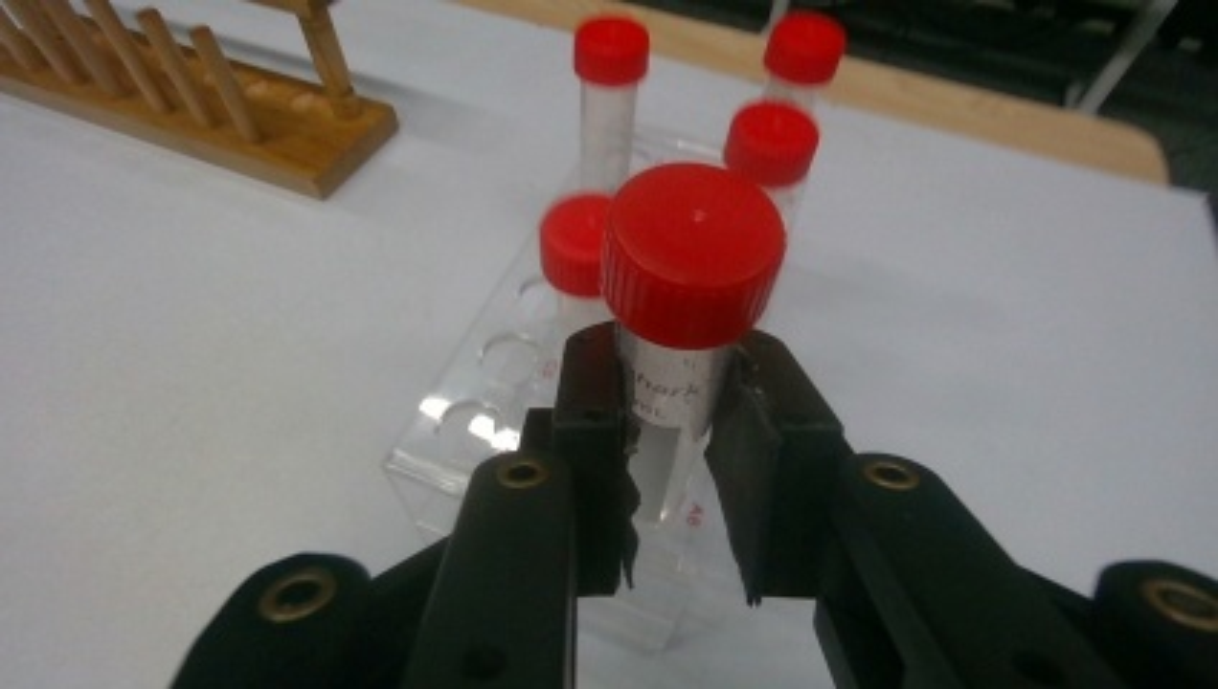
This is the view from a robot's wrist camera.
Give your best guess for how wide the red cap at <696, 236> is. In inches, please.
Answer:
0.6 in
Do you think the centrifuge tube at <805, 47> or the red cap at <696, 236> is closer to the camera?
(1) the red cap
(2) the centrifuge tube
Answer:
(1) the red cap
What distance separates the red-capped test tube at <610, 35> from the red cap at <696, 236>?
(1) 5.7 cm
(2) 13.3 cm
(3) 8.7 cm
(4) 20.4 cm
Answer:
(2) 13.3 cm
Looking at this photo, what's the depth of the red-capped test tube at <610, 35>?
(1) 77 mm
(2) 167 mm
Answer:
(2) 167 mm
